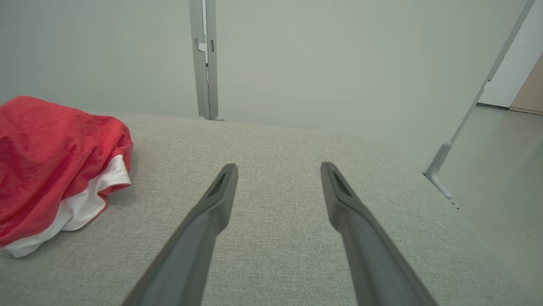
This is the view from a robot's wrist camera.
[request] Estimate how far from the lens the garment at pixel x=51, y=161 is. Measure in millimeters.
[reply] 178 millimeters
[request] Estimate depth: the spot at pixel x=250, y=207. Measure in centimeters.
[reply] 25.3 centimeters
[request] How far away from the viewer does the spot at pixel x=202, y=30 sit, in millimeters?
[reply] 652 millimeters
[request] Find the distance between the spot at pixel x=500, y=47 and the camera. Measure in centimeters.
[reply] 65.6 centimeters
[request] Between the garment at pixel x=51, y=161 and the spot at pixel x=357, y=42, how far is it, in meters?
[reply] 0.781 meters
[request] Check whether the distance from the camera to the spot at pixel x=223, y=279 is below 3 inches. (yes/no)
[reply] No
